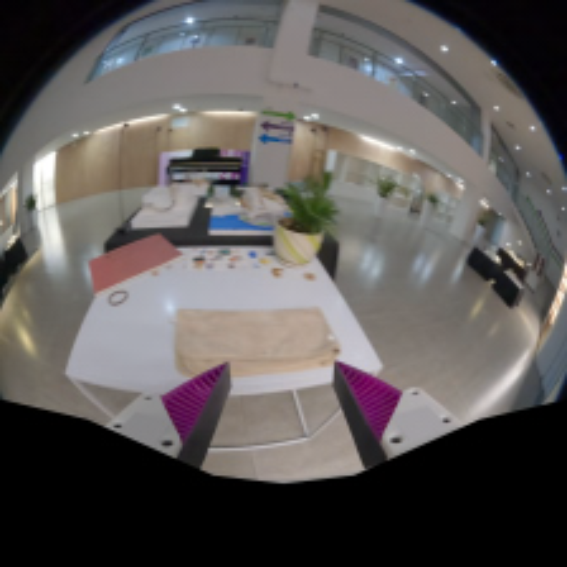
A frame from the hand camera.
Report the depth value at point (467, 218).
About 504.7 cm.

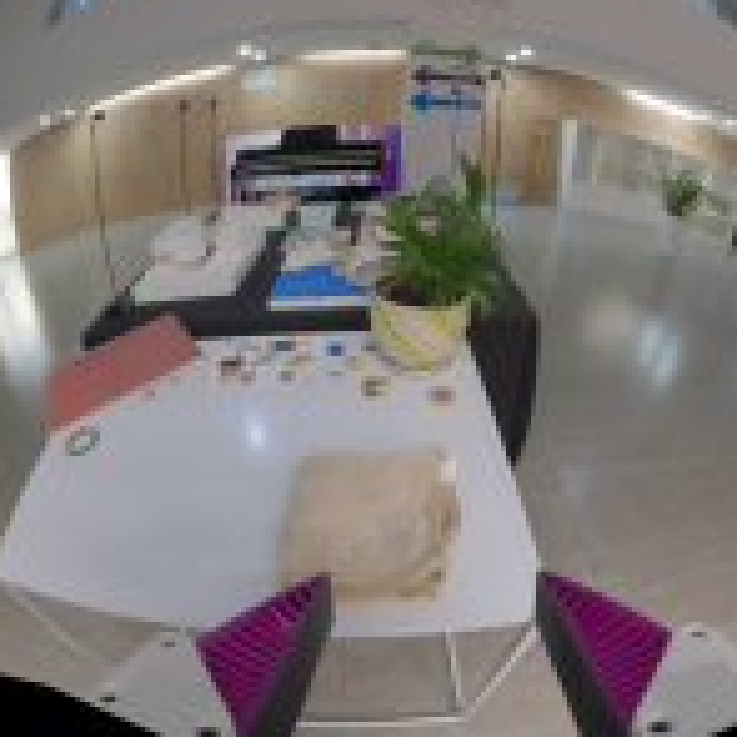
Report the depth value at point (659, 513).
About 138.2 cm.

